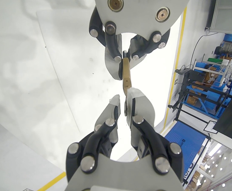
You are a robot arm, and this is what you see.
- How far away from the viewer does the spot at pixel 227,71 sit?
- 202.0 centimeters
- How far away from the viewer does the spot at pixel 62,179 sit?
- 134.6 centimeters
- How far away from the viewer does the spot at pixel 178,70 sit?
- 195.3 centimeters
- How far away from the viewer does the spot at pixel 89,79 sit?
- 24.6 centimeters
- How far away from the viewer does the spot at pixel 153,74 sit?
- 39.6 centimeters
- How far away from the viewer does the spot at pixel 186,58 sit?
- 216.3 centimeters
